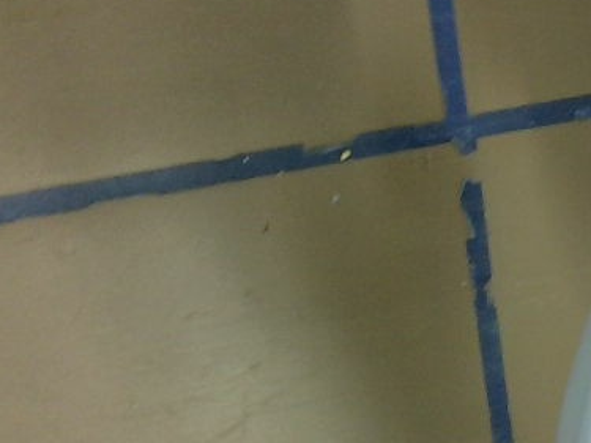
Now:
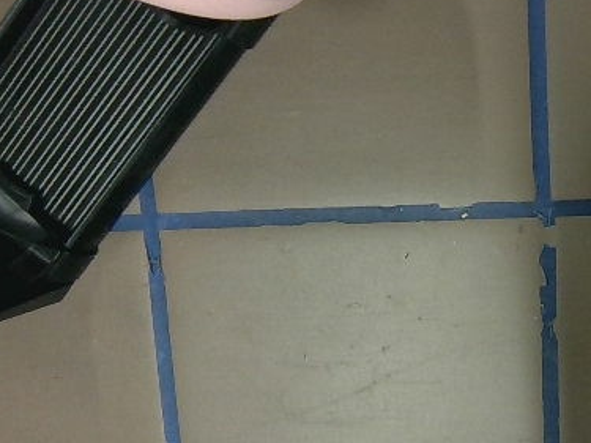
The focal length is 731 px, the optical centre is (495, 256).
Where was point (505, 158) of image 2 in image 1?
[393, 62]
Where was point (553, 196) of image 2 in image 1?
[472, 108]
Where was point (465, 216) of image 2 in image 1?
[347, 156]
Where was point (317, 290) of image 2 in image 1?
[131, 303]
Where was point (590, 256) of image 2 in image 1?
[529, 189]
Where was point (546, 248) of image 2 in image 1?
[468, 185]
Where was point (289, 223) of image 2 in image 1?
[58, 207]
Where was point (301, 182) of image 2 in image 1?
[66, 138]
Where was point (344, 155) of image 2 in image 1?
[132, 85]
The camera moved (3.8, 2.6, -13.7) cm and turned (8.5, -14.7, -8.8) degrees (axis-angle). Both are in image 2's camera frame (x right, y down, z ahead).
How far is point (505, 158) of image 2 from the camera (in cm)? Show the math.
Same point in image 1: (393, 62)
Lens distortion: small
Without the rotation = (393, 62) rotated by (-8.5, 14.7, 8.8) degrees = (603, 176)
Disparity in x = 603 - 505 = 98 px
Pixels from centre = 603 - 495 = 108 px
Depth = (focal length * move right - pixels from centre * move ahead) / disparity = (731 * 3.8 - 108 * (-13.7)) / 98 = (2777.8 - (-1479.6)) / 98 = 4257.4 / 98 = 43.4 cm
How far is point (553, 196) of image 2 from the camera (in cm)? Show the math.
Same point in image 1: (472, 108)
Lens distortion: small
Without the rotation = (472, 108) rotated by (-8.5, 14.7, 8.8) degrees = (676, 229)
Disparity in x = 676 - 553 = 123 px
Pixels from centre = 676 - 495 = 181 px
Depth = (focal length * move right - pixels from centre * move ahead) / disparity = (731 * 3.8 - 181 * (-13.7)) / 123 = (2777.8 - (-2479.7)) / 123 = 5257.5 / 123 = 42.7 cm
